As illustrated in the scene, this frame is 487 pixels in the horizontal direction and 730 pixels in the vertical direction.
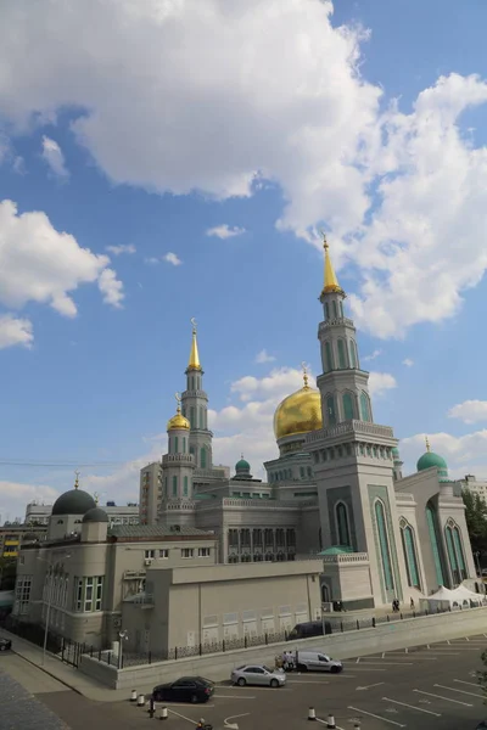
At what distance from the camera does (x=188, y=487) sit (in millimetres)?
60250

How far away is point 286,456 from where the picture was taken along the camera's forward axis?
70062 mm

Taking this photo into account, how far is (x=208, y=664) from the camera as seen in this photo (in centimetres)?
2606

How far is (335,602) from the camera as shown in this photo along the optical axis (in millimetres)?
38844

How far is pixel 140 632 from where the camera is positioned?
1179 inches

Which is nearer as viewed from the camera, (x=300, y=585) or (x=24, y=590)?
(x=300, y=585)

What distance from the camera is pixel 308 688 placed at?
23281mm

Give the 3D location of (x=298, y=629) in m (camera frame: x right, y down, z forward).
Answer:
(3.34, 15.95, 30.95)

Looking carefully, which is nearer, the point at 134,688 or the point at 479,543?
the point at 134,688

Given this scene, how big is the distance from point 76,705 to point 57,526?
3020 cm

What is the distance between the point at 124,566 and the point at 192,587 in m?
9.55

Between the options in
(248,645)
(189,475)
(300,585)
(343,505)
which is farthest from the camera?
(189,475)

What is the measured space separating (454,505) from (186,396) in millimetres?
36657

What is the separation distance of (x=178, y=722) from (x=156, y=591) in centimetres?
1023

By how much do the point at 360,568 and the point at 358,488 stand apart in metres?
6.46

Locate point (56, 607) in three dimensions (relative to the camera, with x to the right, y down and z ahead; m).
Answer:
(-14.34, 18.64, 39.44)

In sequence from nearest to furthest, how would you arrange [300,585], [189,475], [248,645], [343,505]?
1. [248,645]
2. [300,585]
3. [343,505]
4. [189,475]

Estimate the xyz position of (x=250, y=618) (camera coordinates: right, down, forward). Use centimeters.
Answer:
(40, 1521, 3080)

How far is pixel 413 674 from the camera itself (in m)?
25.0

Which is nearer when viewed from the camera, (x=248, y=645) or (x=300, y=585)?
(x=248, y=645)

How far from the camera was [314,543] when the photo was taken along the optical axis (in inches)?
2282

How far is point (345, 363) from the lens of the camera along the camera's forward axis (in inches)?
1967

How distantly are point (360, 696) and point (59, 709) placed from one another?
12.7 metres
